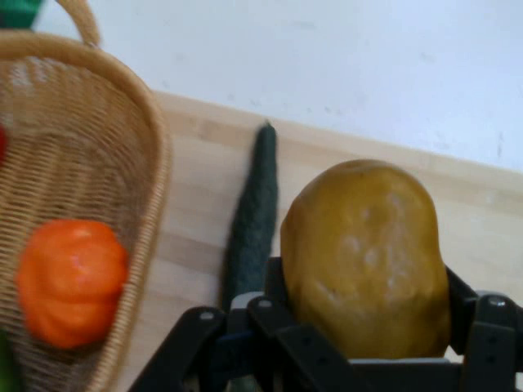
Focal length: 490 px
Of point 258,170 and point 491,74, point 491,74 is lower.
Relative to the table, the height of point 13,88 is 4 cm.
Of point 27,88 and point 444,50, point 27,88 is higher.
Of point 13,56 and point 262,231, point 13,56 is higher.
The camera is 35 cm above the table.
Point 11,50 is 7 cm above the table.
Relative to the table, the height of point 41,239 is 7 cm.
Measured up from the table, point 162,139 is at 8 cm.
